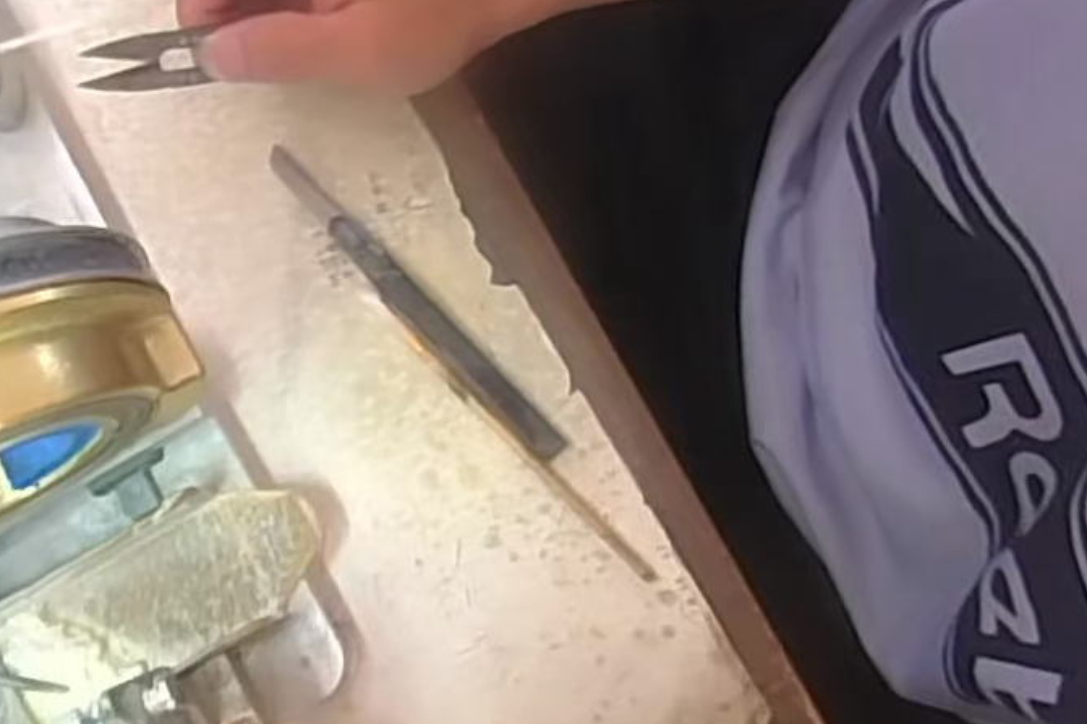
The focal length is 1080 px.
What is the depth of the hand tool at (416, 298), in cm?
43.1
